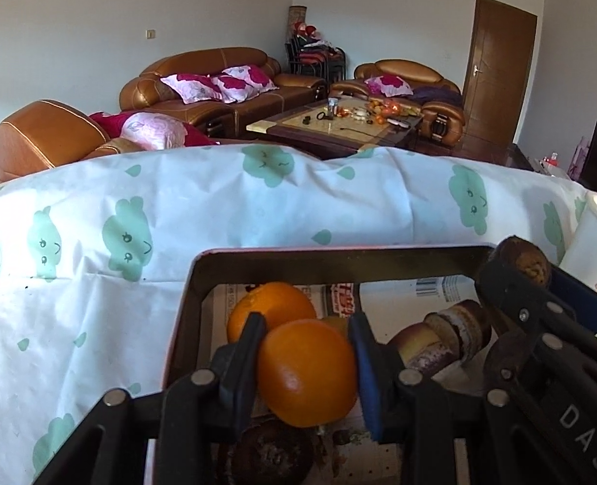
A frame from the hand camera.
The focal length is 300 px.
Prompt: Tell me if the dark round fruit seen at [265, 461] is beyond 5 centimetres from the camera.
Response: yes

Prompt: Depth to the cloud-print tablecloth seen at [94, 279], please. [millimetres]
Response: 185 millimetres from the camera.

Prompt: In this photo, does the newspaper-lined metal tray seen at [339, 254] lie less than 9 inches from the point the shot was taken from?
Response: yes

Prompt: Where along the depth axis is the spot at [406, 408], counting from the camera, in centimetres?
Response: The depth is 6.7 centimetres.

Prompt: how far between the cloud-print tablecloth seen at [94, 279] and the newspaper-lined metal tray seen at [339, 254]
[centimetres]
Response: 17.8 centimetres or so.

